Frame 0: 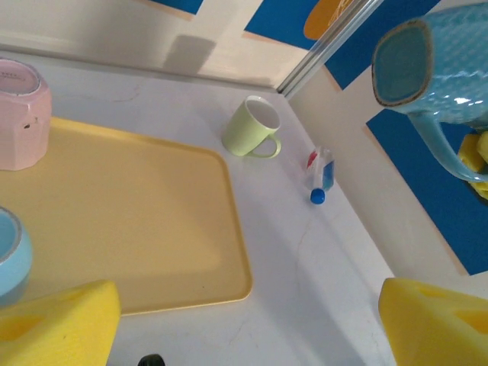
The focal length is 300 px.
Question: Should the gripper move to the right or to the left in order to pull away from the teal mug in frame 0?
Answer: Left

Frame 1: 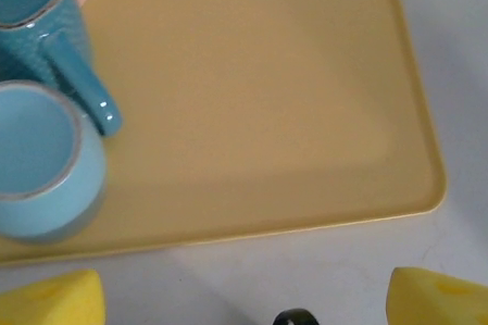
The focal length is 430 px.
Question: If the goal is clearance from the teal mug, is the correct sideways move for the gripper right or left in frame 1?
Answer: Right

